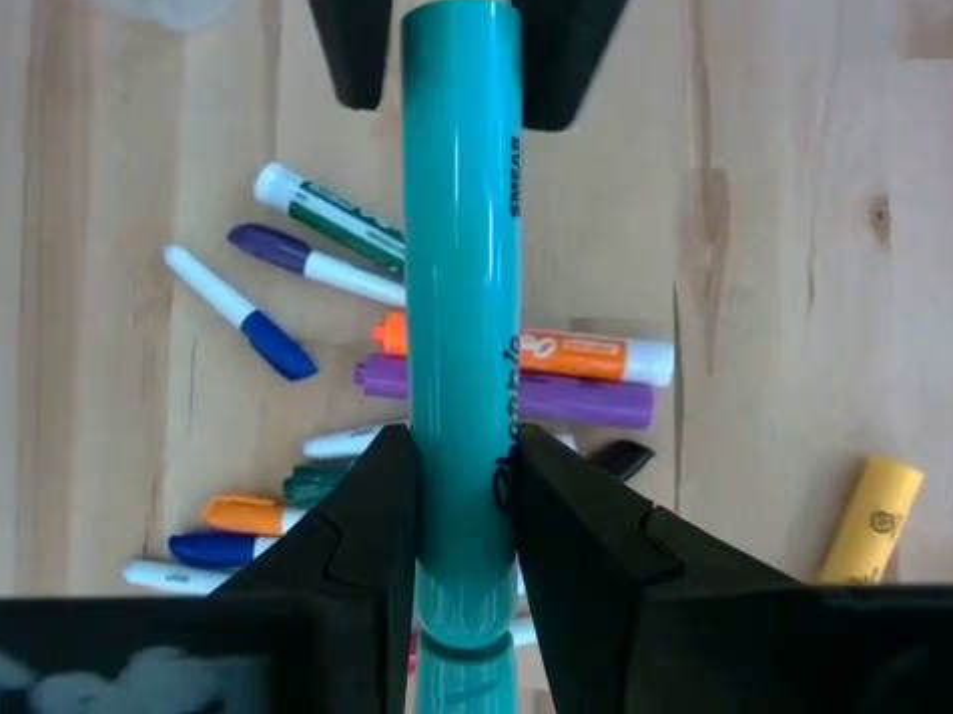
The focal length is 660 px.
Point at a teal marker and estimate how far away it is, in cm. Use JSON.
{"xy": [462, 33], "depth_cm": 8.8}
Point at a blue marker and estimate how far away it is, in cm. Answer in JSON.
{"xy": [275, 343], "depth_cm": 28.1}
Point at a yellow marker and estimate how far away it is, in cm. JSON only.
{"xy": [885, 492], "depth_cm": 24.6}
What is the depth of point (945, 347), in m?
0.26
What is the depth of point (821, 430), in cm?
26.6
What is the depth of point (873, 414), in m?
0.26
